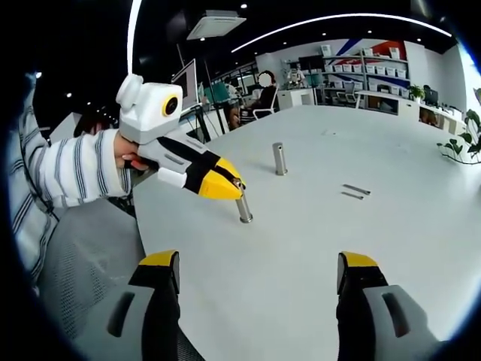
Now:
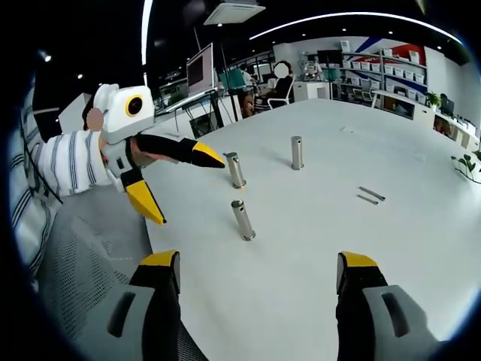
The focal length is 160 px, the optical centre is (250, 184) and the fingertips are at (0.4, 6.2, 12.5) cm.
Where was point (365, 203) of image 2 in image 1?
[350, 199]
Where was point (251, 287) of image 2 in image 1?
[247, 288]
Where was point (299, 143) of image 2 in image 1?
[280, 149]
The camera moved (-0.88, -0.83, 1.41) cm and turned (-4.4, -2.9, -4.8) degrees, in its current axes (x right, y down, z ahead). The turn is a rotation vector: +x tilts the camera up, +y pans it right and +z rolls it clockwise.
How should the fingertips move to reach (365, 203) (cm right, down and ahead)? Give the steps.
Same point in image 1: (350, 199)
Lens distortion: too large to triangulate
Depth by eye ≈ 20.2 cm
Right of the camera ≈ 17.9 cm
Down from the camera ≈ 3.0 cm
From the fingertips = (right, down, depth) − fingertips = (17.9, 3.0, 20.2) − (0.4, 6.2, 12.5) = (17.5, -3.2, 7.7) cm
Between the fingers? no
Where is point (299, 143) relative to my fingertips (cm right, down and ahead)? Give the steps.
Same point in image 1: (280, 149)
Lens distortion: small
Corrected for the turn = (280, 149) rotated by (4.4, 2.9, 4.8) degrees = (293, 138)
Parallax in x = 293 − 299 = -6 px, too small to triangulate
Depth by eye ≈ 27.4 cm
Right of the camera ≈ 8.9 cm
Down from the camera ≈ -7.5 cm
From the fingertips = (right, down, depth) − fingertips = (8.9, -7.5, 27.4) − (0.4, 6.2, 12.5) = (8.5, -13.7, 14.9) cm
Between the fingers? no
